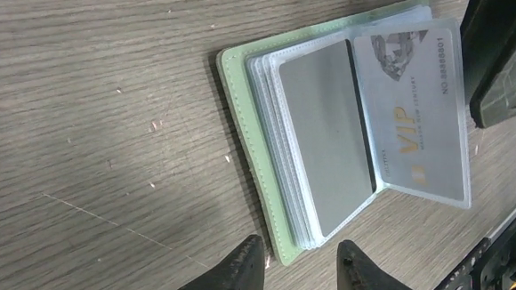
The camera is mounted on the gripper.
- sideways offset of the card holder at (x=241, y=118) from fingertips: left 2.4 cm
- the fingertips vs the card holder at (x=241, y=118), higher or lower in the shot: lower
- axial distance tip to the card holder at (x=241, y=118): 4.8 cm
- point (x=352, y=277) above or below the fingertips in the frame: below
